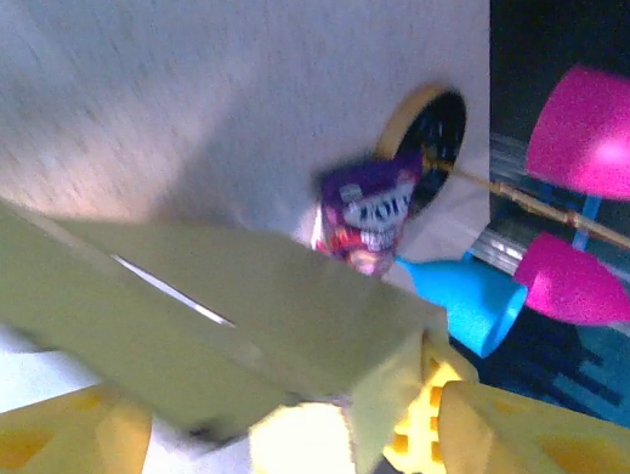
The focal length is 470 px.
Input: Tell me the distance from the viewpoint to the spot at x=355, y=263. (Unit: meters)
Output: It's 0.48 m away.
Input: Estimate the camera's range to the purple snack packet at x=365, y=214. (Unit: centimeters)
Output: 44 cm from the camera.
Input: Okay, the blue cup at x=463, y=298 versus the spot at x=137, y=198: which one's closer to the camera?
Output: The closer one is the spot at x=137, y=198.
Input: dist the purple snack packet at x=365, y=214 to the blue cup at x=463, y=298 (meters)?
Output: It's about 0.13 m.
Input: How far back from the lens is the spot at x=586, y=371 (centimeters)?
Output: That's 76 cm.
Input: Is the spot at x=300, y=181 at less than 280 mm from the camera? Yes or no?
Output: No.
